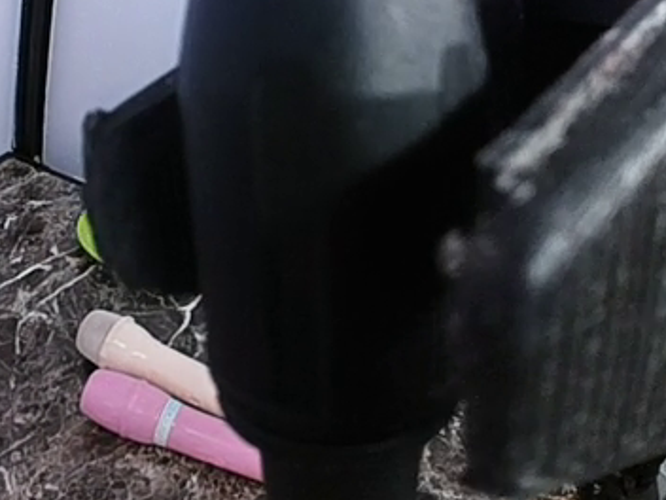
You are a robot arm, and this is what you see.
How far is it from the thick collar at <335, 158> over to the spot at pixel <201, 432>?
43.2 cm
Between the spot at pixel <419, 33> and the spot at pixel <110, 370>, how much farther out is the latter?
44.2 cm
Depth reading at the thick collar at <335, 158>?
4.5 cm
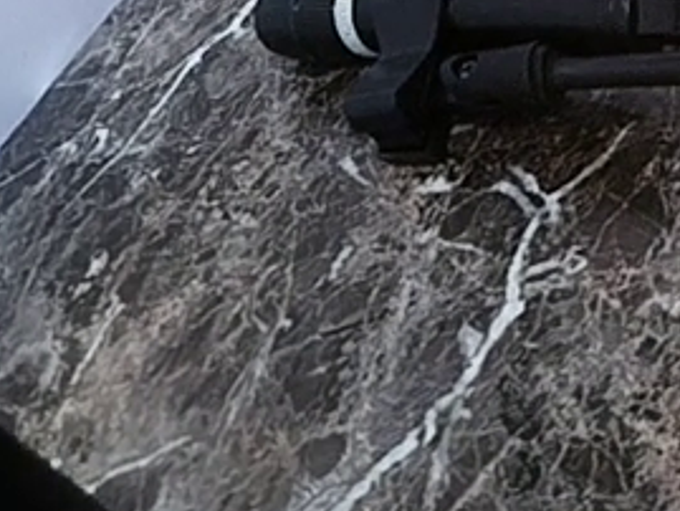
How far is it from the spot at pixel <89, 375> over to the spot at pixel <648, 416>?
22.2 cm
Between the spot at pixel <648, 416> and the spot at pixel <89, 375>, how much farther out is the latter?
11.2 cm
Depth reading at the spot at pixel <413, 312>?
29.4 cm
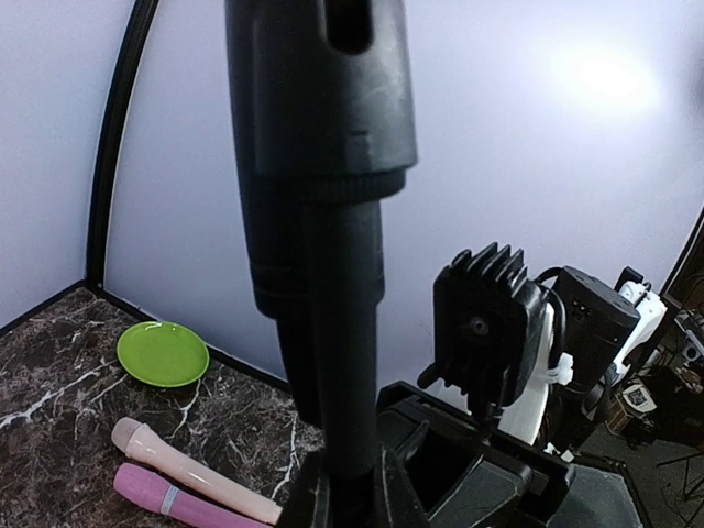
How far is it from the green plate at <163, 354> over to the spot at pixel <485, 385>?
55.3 cm
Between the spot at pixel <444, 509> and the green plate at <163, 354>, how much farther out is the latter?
44.2 cm
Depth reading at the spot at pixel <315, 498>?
6.7 cm
